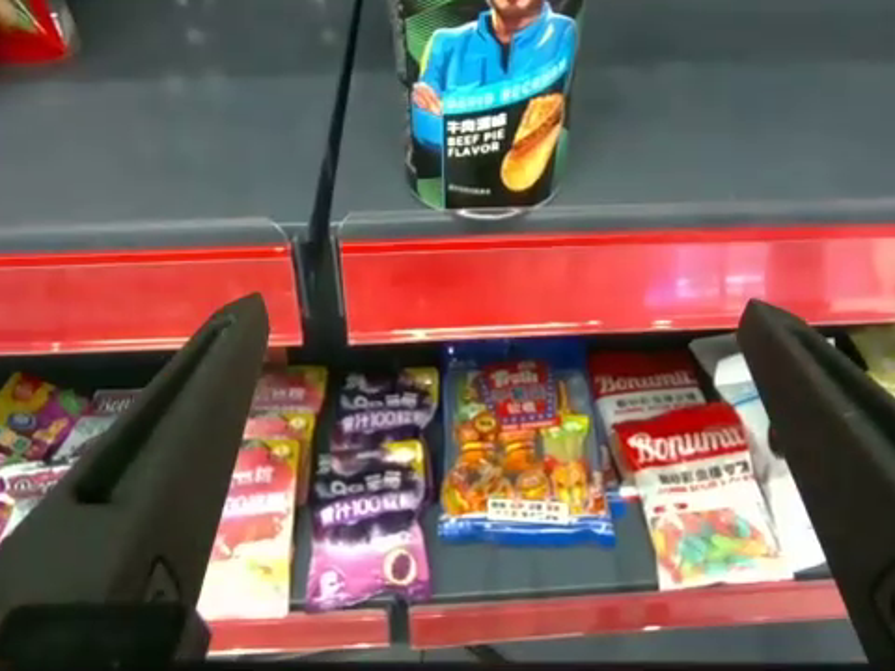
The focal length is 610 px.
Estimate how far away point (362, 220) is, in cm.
23.1
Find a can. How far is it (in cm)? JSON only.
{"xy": [485, 49], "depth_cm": 18.9}
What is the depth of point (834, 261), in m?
0.236
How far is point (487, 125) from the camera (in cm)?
20.6
